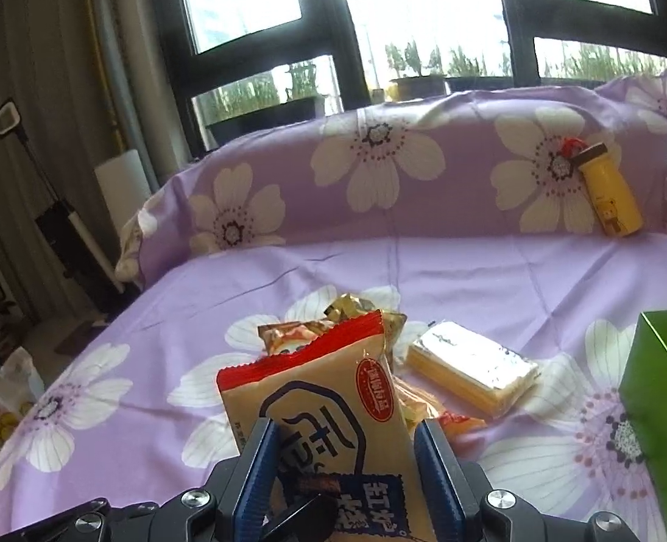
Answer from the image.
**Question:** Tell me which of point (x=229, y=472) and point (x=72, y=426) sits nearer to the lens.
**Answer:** point (x=229, y=472)

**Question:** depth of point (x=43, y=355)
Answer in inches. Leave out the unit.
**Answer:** 54.7

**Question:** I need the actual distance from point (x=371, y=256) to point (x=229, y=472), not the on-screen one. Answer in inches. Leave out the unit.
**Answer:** 17.2

